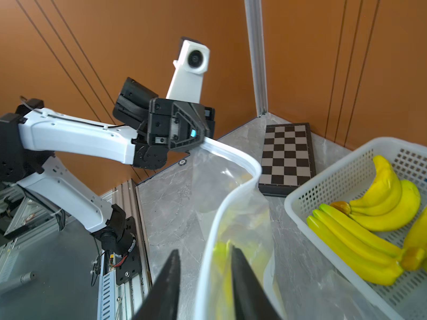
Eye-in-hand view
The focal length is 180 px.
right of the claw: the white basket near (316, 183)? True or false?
true
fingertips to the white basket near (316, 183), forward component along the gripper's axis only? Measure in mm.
~300 mm
